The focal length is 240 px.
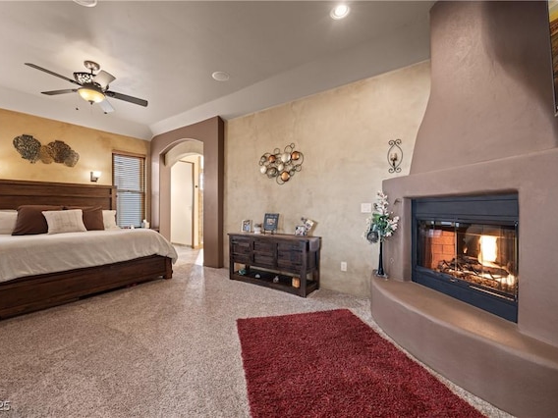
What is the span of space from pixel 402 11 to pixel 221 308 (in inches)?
142

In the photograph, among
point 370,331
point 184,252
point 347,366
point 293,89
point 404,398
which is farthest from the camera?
point 184,252

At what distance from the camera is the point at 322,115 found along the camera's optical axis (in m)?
3.56

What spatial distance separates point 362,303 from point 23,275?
3859 millimetres

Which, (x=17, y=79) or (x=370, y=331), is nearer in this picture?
(x=370, y=331)

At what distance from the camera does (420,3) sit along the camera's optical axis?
2.28m

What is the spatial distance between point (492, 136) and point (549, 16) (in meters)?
0.69

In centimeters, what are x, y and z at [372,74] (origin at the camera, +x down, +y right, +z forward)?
(-173, 119, 311)

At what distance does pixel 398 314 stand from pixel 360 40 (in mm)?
2890

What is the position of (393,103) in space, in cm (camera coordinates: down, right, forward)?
(-130, 140, 302)

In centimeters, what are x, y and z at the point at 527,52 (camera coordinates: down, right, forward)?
(-109, 171, 173)

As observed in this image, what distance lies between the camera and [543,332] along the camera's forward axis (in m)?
1.42

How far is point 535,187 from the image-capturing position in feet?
4.81

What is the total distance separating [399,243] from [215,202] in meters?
3.26

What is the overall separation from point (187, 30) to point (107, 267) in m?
3.14

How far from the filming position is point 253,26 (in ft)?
8.22

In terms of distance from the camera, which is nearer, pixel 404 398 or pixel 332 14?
pixel 404 398

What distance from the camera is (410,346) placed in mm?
1949

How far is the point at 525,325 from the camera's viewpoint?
1.50m

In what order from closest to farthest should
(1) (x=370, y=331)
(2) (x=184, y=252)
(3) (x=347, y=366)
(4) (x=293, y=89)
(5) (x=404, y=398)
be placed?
(5) (x=404, y=398) < (3) (x=347, y=366) < (1) (x=370, y=331) < (4) (x=293, y=89) < (2) (x=184, y=252)

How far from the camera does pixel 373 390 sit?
1.56 m

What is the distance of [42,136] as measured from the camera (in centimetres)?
422
